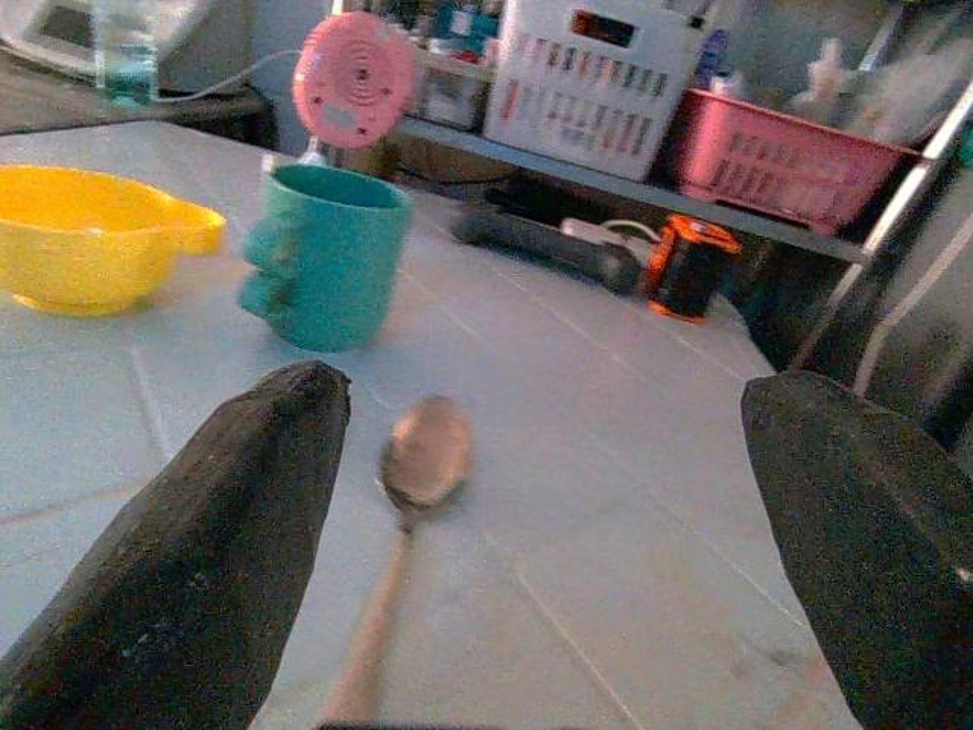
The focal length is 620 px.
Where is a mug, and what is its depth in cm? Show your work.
Pixel: (326, 247)
Edge pixels: (248, 240), (394, 276)
Apparent size = sqrt((394 - 248)^2 + (276 - 240)^2) = 150 px
True size ≈ 8.1 cm
Distance from the camera = focal length * true size / apparent size = 620 * 8.1 / 150 = 33.5 cm
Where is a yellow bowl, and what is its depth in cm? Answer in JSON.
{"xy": [88, 239], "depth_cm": 28.7}
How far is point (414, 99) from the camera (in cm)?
77.4
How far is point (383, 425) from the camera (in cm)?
31.1
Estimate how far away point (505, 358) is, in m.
0.418
